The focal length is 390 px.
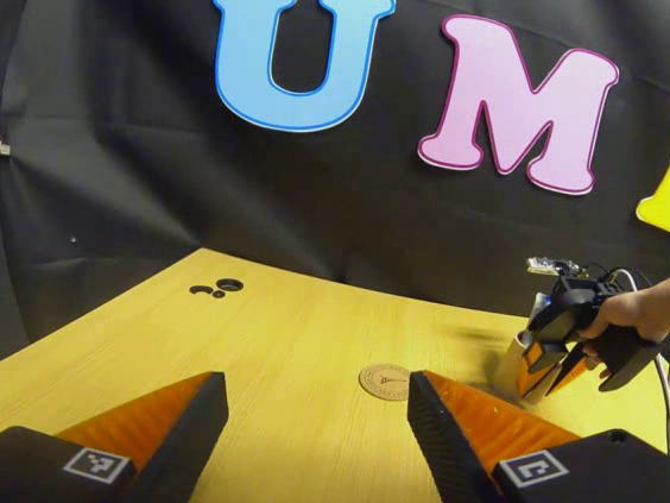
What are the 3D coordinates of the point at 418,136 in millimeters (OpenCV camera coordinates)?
(148, -225, 623)

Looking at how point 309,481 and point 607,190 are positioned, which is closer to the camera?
point 309,481

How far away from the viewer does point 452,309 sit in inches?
30.36

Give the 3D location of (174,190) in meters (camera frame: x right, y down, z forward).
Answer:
(-0.328, -0.134, 0.715)

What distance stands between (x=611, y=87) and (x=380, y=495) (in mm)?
817

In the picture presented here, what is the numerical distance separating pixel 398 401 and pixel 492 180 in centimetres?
45.7

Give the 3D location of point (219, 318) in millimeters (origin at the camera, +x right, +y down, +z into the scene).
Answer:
(-185, 125, 588)

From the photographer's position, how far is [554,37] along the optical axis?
1.653ft

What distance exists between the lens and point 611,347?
30.2cm

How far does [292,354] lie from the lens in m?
0.54

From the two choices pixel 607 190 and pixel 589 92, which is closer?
pixel 589 92

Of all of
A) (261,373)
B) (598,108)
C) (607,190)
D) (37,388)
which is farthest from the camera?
(607,190)

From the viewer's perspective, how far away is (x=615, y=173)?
1.946ft

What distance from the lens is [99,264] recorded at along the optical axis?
0.71m

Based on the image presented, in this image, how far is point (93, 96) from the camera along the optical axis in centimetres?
59.1

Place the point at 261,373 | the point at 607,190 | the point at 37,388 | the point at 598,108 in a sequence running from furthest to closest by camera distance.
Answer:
the point at 607,190, the point at 598,108, the point at 261,373, the point at 37,388

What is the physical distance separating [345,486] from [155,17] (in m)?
0.87

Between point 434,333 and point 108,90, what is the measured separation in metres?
0.82

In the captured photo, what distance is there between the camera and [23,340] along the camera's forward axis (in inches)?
24.69

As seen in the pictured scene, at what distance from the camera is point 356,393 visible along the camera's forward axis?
0.48 m

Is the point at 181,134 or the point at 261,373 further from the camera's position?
the point at 181,134

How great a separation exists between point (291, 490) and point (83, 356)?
0.32 meters

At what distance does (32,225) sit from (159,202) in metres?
0.29
